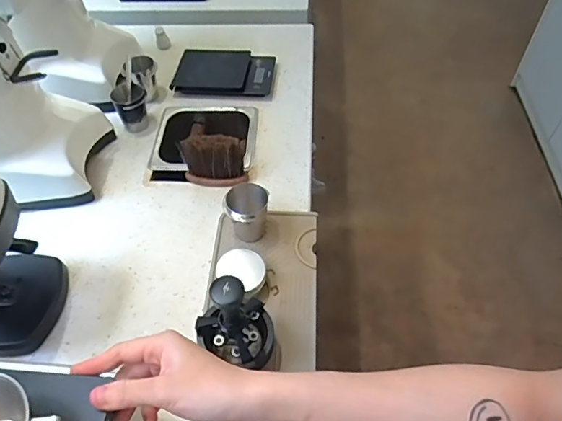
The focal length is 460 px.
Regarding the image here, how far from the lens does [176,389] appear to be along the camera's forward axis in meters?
0.326

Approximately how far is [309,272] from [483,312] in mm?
1044

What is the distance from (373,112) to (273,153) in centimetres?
134.0

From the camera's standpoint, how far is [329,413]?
0.341 metres

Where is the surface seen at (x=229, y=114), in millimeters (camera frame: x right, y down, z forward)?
(-93, -172, 826)

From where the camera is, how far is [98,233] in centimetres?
66.3

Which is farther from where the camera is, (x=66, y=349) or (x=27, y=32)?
(x=27, y=32)

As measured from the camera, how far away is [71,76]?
76.7 cm

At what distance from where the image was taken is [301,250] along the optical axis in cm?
64.0

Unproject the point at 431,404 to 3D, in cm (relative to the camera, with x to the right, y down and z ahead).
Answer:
(10.8, 14.1, 34.2)

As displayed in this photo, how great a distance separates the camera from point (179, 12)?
0.993 metres

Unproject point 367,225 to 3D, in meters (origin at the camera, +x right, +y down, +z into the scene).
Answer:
(0.313, 0.056, 1.707)

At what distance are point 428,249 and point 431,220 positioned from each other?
127 mm

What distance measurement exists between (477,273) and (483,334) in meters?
0.227

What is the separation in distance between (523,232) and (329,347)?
0.816m

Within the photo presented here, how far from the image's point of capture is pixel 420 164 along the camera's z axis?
6.077 feet

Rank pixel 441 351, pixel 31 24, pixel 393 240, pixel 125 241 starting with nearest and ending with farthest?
pixel 125 241 → pixel 31 24 → pixel 441 351 → pixel 393 240

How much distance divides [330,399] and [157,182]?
0.486 metres

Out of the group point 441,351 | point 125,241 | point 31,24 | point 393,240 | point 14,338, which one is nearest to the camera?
point 14,338

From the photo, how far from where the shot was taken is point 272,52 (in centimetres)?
89.6

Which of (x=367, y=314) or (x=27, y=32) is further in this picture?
(x=367, y=314)

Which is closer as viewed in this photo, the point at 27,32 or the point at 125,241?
the point at 125,241

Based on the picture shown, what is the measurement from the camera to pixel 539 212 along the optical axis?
170.8 cm
